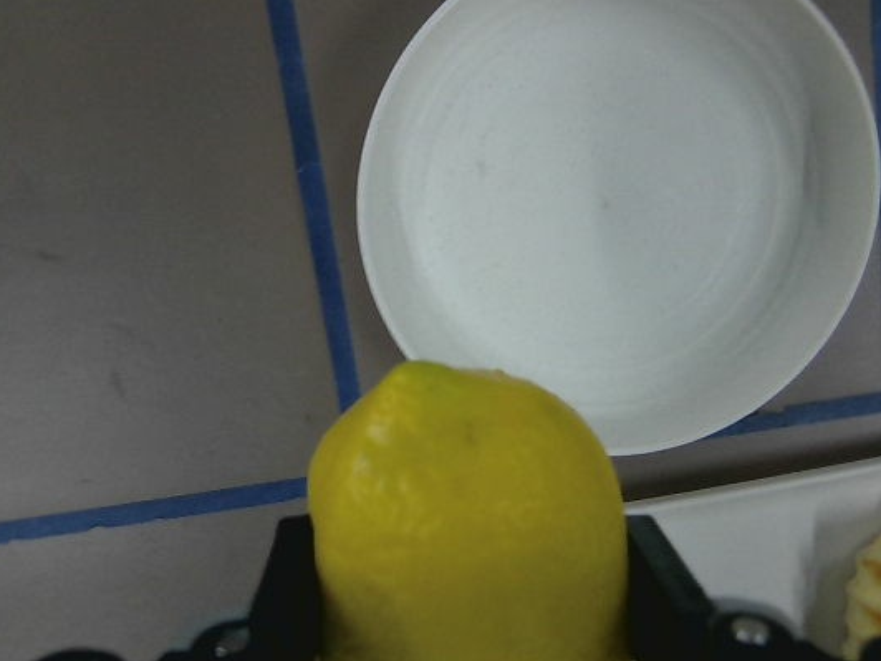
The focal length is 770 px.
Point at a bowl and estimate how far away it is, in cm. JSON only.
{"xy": [621, 169], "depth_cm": 30.8}
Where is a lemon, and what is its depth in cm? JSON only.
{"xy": [469, 522], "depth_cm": 12.5}
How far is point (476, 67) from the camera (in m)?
0.293
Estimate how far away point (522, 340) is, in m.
0.320
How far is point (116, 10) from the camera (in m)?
0.288
